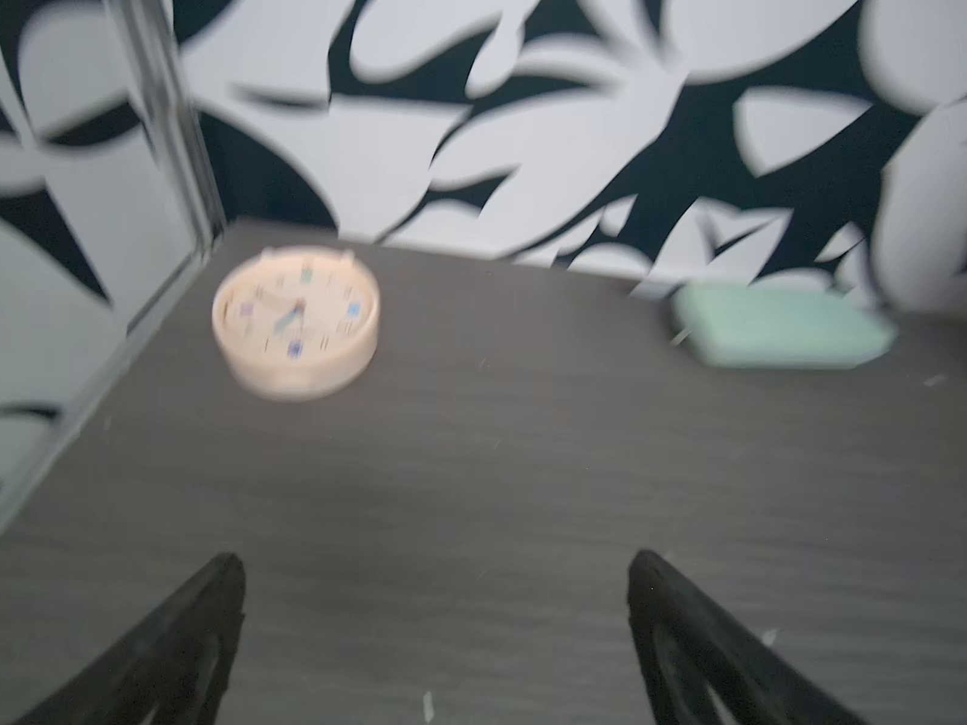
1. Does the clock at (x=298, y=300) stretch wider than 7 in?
no
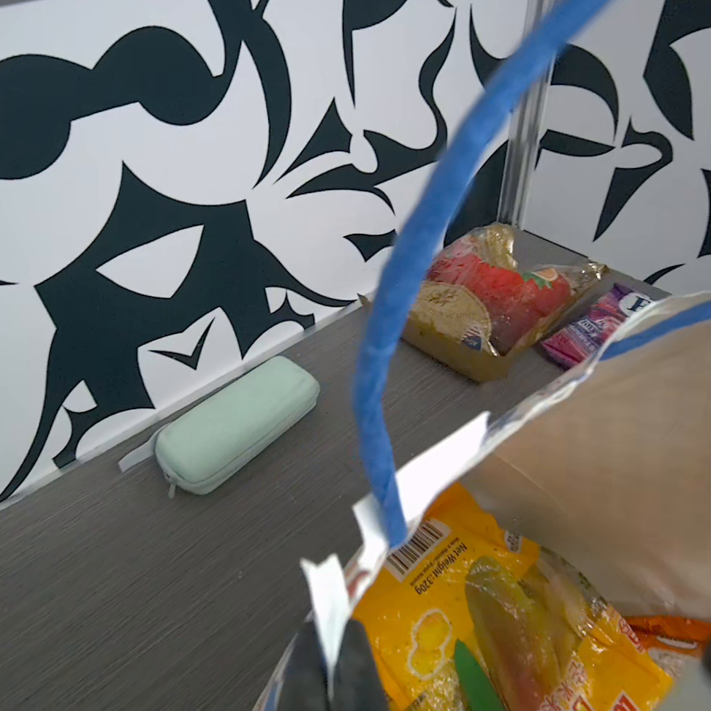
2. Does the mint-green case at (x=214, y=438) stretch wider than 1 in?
yes
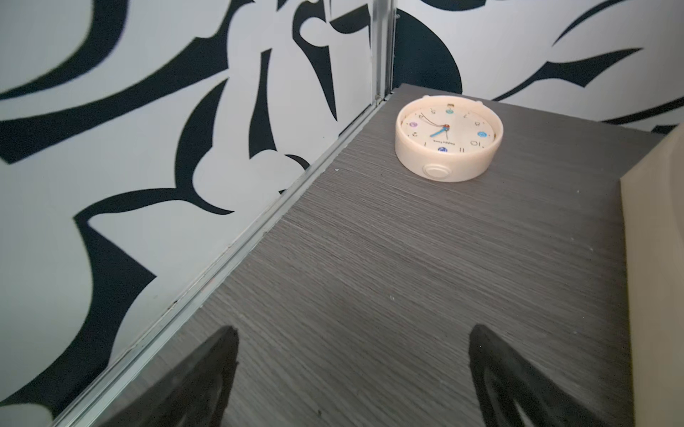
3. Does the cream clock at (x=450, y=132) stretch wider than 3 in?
yes
